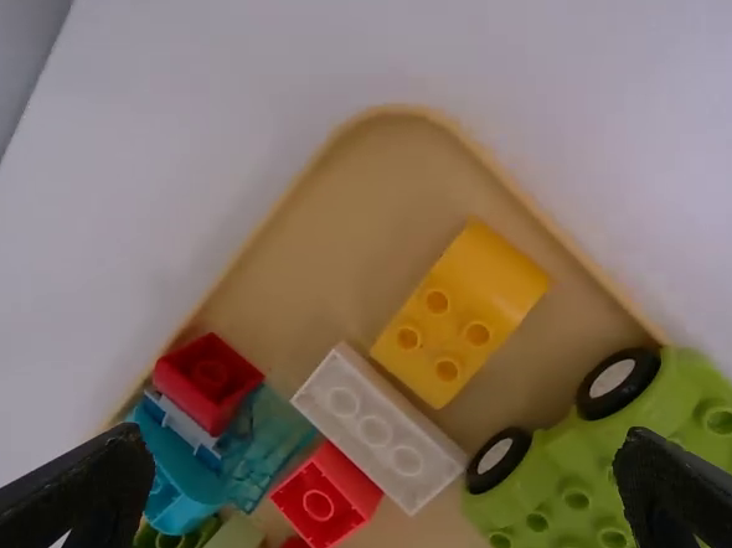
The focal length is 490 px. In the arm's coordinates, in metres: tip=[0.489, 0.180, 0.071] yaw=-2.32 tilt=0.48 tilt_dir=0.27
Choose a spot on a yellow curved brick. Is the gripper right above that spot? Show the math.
Yellow curved brick: pixel (462, 313)
Spot straight below the gripper: (463, 346)
Offset right in the picture ≈ -0.001 m
Offset up in the picture ≈ 0.011 m
Picture right, in the arm's axes = (cos(yaw), sin(yaw)) = (cos(-2.32), sin(-2.32)) = (-0.681, -0.732)
Picture up, in the arm's axes = (-sin(yaw), cos(yaw)) = (0.732, -0.681)
Move = offset right × picture right + offset up × picture up = -0.001 × (-0.681, -0.732) + 0.011 × (0.732, -0.681) = (0.009, -0.007) m
Target = tip + move = (0.489, 0.180) + (0.009, -0.007) = (0.498, 0.173) m
Length of the move = √(0.009² + (-0.007)²) = 0.011 m
Lined up (within 0.02 m)? 0.011 < 0.02, so yes
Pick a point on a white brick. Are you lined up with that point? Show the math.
White brick: pixel (379, 427)
Spot straight below the gripper: (463, 346)
Offset right in the picture ≈ -0.032 m
Offset up in the picture ≈ -0.037 m
Picture right, in the arm's axes = (cos(yaw), sin(yaw)) = (cos(-2.32), sin(-2.32)) = (-0.681, -0.732)
Picture up, in the arm's axes = (-sin(yaw), cos(yaw)) = (0.732, -0.681)
Move = offset right × picture right + offset up × picture up = -0.032 × (-0.681, -0.732) + (-0.037) × (0.732, -0.681) = (-0.005, 0.049) m
Target = tip + move = (0.489, 0.180) + (-0.005, 0.049) = (0.484, 0.229) m
Length of the move = √((-0.005)² + 0.049²) = 0.049 m
Lined up (within 0.02 m)? 0.049 ≥ 0.02, so no
